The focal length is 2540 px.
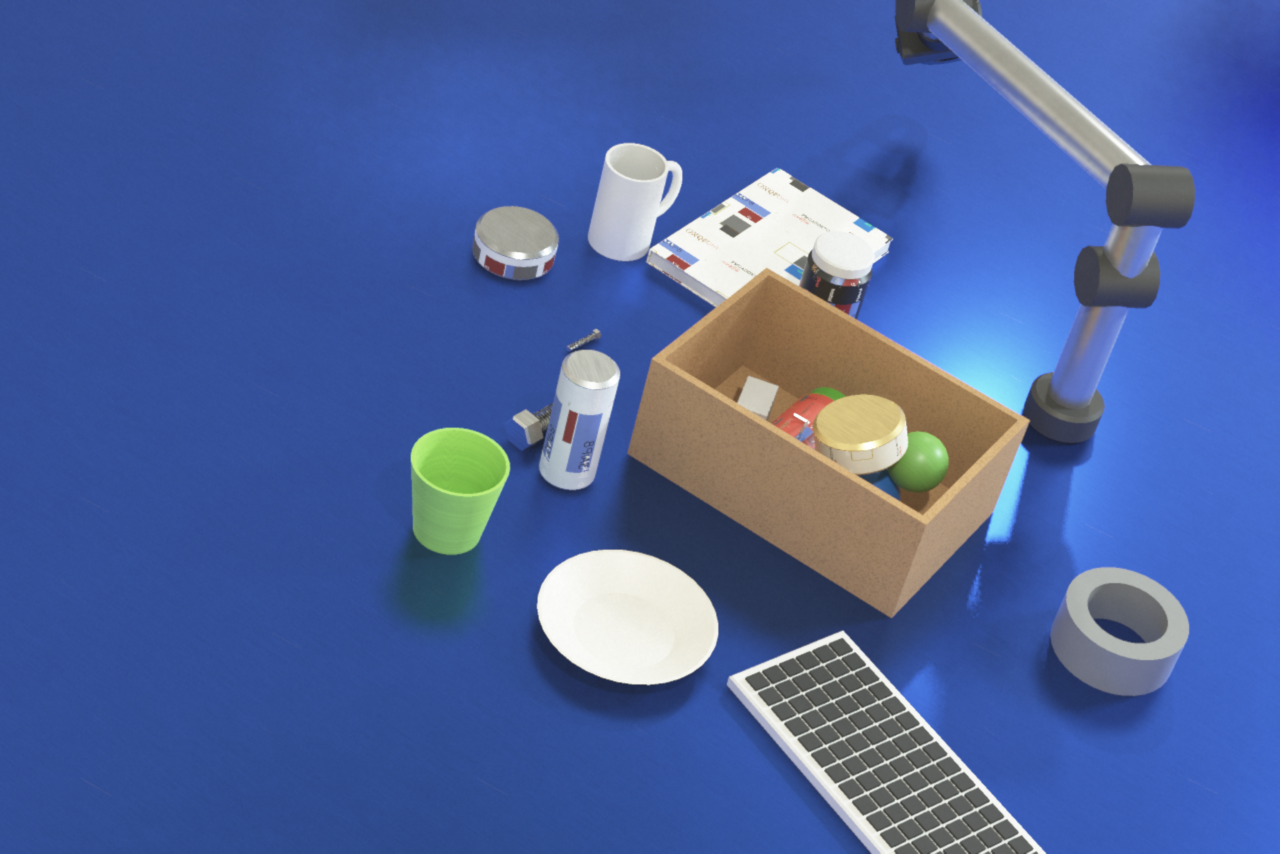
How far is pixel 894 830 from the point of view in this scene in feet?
6.92

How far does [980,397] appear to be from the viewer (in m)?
2.39

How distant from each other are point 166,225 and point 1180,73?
130.7 cm

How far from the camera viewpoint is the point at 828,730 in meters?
2.18

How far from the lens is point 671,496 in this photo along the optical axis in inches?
93.92

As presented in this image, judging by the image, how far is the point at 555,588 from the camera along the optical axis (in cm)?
224.1

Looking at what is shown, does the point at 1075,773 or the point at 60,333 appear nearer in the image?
the point at 1075,773

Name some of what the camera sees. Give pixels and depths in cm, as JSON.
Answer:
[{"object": "bolt", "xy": [584, 340], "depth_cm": 252.0}]

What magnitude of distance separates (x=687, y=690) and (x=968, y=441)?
410mm

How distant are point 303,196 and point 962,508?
767 millimetres

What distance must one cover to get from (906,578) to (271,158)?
2.736ft

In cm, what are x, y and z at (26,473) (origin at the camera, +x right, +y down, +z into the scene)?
(-54.1, 4.1, 224.5)

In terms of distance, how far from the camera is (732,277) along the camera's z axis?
2624mm

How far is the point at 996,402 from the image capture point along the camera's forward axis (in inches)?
94.11

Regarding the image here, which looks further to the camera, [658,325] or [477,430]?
[658,325]

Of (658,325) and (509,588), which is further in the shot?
(658,325)

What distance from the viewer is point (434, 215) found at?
103.71 inches

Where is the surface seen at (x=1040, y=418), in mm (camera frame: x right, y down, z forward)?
(401, -9, 2547)
